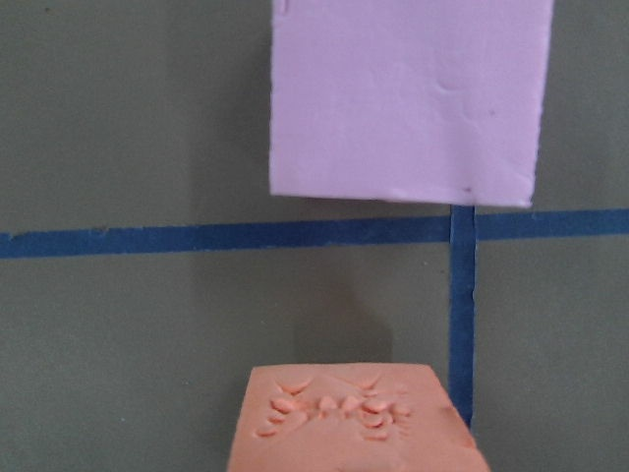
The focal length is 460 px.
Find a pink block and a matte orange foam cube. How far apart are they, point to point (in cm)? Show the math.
Pink block: pixel (407, 100), depth ~ 10.3 cm
Matte orange foam cube: pixel (311, 417), depth ~ 12.0 cm
Gap across the image ~ 8.1 cm
Depth gap = 12.0 - 10.3 = 1.7 cm
Straight-line distance = sqrt(gap across the image**2 + depth gap**2) = sqrt(8.1**2 + 1.7**2) = 8.3 cm
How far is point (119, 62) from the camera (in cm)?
15.6
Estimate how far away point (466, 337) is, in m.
0.176
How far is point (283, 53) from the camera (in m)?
0.101
